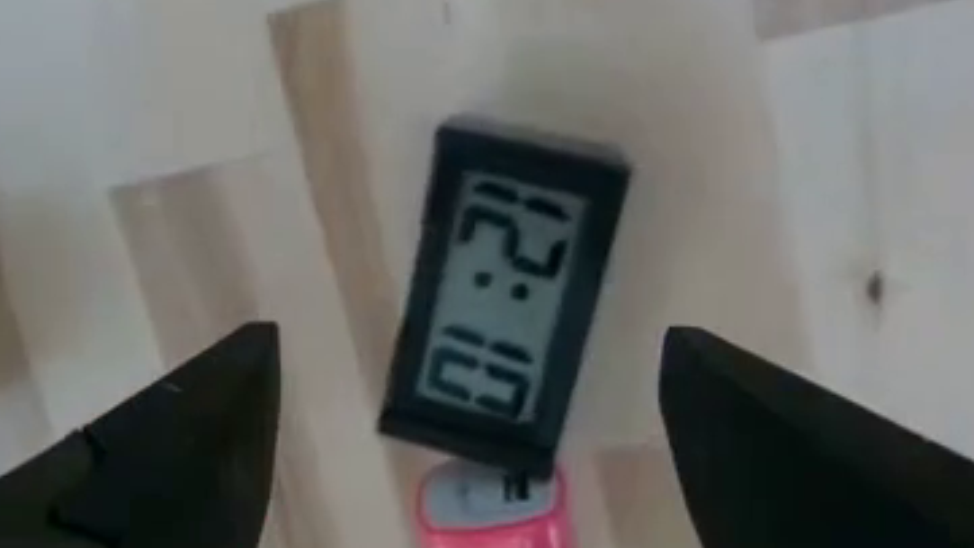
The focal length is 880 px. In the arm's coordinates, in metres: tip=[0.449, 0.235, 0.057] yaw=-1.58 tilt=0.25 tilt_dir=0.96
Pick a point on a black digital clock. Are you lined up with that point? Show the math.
Black digital clock: at (503, 295)
Where the gripper would land: (509, 254)
Gap right in the picture ≈ -0.001 m
Gap up in the picture ≈ -0.008 m
Picture right, in the arm's axes = (cos(yaw), sin(yaw)) = (cos(-1.58), sin(-1.58)) = (-0.009, -1.000)
Picture up, in the arm's axes = (-sin(yaw), cos(yaw)) = (1.000, -0.009)
Move = gap right · picture right + gap up · picture up = -0.001 · (-0.009, -1.000) + (-0.008) · (1.000, -0.009) = (-0.008, 0.001) m
Target = tip + move = (0.449, 0.235) + (-0.008, 0.001) = (0.441, 0.236) m
Length of the move = √((-0.008)² + 0.001²) = 0.008 m
Lined up (within 0.02 m)? 0.008 < 0.02, so yes
